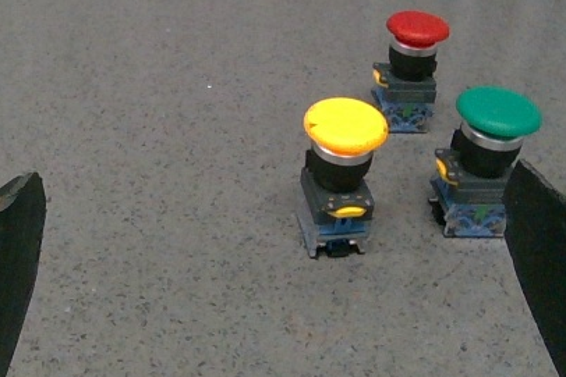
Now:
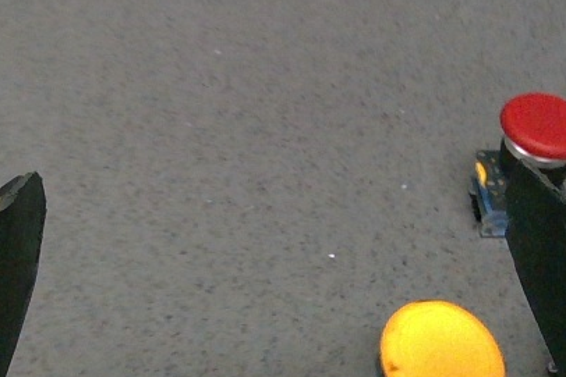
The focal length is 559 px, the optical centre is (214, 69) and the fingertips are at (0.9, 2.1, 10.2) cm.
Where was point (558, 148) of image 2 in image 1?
[427, 37]
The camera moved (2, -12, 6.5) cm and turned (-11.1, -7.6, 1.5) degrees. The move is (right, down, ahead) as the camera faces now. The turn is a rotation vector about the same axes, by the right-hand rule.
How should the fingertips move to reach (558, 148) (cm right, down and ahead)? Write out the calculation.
Match in image 1: (427, 37)
Lens distortion: small
With the camera's turn undone = (427, 37) rotated by (11.1, 7.6, -1.5) degrees = (524, -87)
Parallax in y = -87 - 148 = -235 px
Pixels from centre = -87 - 69 = -156 px
Depth = (focal length * move down - pixels from centre * move ahead) / parallax = (559 * (-12) - (-156) * 6.5) / (-235) = (-6708 - (-1014)) / (-235) = -5694 / (-235) = 24.2 cm
Right of the camera ≈ 15.1 cm
Down from the camera ≈ 3.5 cm
From the fingertips = (right, down, depth) - fingertips = (15.1, 3.5, 24.2) - (0.9, 2.1, 10.2) = (14.2, 1.4, 14.0) cm
If I closed now, would that point be between the fingertips? no
